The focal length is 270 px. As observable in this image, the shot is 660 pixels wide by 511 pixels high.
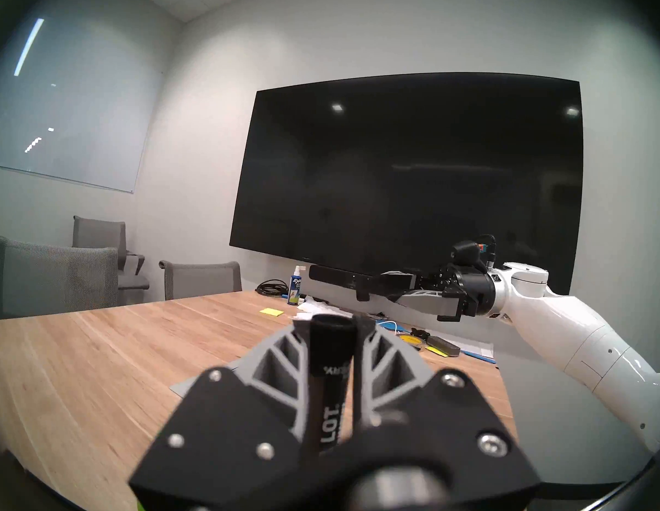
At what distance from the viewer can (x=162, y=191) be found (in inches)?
81.22

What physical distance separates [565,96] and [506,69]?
1.086 feet

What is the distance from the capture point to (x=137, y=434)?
32.5 cm

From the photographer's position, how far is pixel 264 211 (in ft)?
4.76

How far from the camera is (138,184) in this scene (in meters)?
2.23

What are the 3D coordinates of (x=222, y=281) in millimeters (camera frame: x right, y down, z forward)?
(-534, 128, 1306)

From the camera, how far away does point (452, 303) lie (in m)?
0.33

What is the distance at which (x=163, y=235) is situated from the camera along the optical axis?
2037 millimetres

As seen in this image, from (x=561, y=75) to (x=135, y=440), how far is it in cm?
185.3

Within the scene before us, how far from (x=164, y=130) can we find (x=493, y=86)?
2.41 metres

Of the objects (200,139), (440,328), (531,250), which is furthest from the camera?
(200,139)

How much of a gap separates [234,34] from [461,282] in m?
2.47

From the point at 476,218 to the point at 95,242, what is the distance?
259.4 cm

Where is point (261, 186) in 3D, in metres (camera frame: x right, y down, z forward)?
(-0.376, -0.382, 1.461)

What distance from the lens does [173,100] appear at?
6.803 ft

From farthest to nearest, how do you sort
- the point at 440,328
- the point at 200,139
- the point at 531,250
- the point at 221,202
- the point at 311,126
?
the point at 200,139 → the point at 221,202 → the point at 311,126 → the point at 440,328 → the point at 531,250

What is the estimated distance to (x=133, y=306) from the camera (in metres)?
0.83

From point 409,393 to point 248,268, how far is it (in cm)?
167.6

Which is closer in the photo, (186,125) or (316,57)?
(316,57)

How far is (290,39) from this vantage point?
1.59 metres

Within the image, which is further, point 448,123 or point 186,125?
point 186,125

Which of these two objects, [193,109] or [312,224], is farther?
[193,109]

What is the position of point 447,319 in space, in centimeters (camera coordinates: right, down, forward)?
(15.0, 8.1, 32.9)
